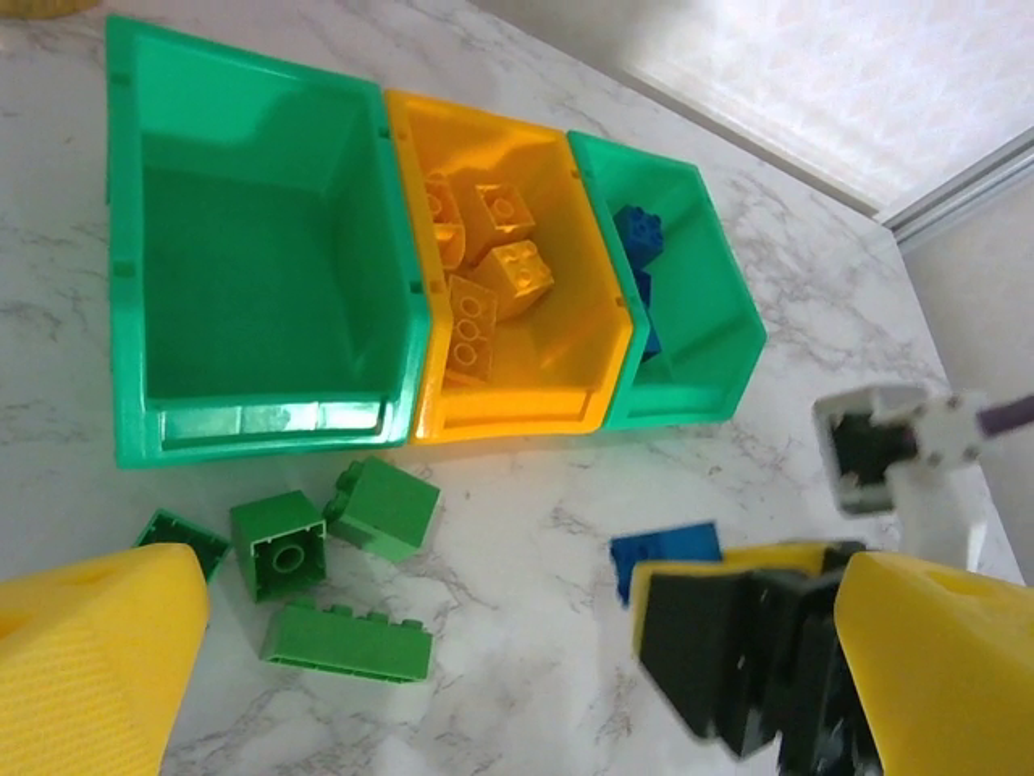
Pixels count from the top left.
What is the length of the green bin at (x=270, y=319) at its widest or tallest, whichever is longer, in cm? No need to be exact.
18
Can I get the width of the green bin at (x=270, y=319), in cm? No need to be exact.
12
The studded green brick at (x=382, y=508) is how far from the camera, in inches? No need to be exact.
11
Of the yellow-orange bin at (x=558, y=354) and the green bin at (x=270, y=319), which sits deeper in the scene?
yellow-orange bin
